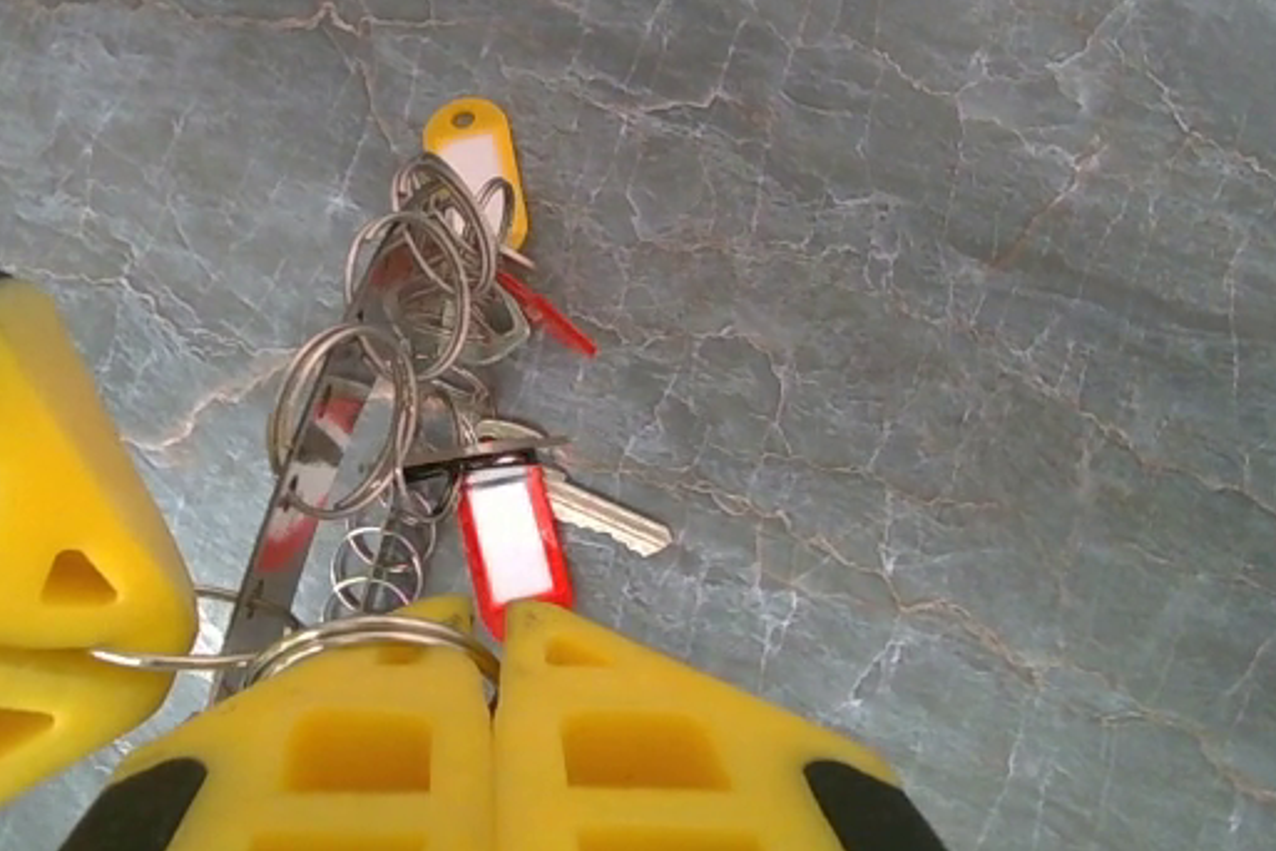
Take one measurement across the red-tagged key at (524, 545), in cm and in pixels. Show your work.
True span: about 2.1 cm
Edges: (467, 559), (557, 538)
Span in pixels = sqrt((557 - 467)^2 + (559 - 538)^2) = 92 px
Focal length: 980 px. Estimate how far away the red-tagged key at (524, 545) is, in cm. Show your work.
Distance from the camera = focal length * true span / span in pixels = 980 * 2.1 / 92 = 22.4 cm
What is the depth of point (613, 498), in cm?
23.1
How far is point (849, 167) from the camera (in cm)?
23.6
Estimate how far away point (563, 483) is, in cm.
23.1
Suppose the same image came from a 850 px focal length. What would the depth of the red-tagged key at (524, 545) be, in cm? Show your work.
Distance from the camera = focal length * true span / span in pixels = 850 * 2.1 / 92 = 19.4 cm
